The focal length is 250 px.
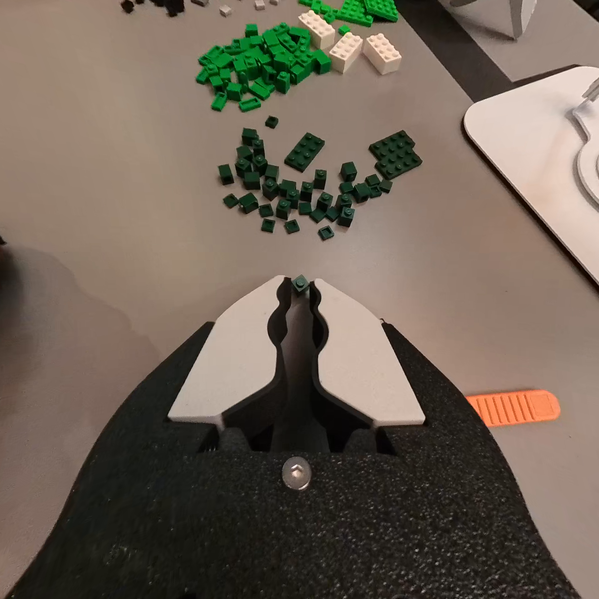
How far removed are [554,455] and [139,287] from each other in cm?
24.8

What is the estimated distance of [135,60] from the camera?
0.208 meters

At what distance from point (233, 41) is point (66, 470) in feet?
1.066

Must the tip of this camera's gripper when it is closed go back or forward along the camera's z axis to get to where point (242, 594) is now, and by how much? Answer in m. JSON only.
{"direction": "back", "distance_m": 0.107}

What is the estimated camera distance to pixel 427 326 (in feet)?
0.499

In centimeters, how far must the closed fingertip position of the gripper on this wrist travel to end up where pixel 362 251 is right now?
5.1

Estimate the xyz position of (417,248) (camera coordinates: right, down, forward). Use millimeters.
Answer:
(79, -34, 168)

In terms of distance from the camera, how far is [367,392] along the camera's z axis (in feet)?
0.229

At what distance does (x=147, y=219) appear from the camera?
0.165m

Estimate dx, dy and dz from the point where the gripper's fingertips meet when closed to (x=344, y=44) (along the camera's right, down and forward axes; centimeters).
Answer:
(3.8, -20.5, 6.9)

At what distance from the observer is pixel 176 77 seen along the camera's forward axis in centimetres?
20.5

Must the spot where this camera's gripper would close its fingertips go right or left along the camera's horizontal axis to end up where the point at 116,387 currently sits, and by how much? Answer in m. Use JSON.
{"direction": "left", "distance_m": 0.098}

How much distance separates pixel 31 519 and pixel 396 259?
9.08 inches

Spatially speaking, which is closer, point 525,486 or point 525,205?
point 525,486

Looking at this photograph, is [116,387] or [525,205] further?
[525,205]

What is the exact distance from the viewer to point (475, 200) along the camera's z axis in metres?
0.182

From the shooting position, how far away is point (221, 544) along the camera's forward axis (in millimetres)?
41

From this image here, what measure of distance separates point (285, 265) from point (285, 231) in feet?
0.083

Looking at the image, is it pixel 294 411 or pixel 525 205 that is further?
pixel 525 205

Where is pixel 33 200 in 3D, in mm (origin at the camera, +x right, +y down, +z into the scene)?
(-175, -65, 165)

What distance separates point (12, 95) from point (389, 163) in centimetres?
29.0

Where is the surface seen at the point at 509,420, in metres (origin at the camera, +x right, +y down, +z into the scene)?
(0.110, 0.063, 0.131)

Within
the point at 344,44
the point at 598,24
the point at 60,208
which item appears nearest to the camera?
the point at 60,208

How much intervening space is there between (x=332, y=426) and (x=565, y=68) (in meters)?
0.377

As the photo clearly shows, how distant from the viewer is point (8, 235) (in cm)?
15.7

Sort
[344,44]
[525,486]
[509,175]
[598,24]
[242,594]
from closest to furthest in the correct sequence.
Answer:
[242,594], [525,486], [509,175], [344,44], [598,24]

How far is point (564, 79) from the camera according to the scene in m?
0.219
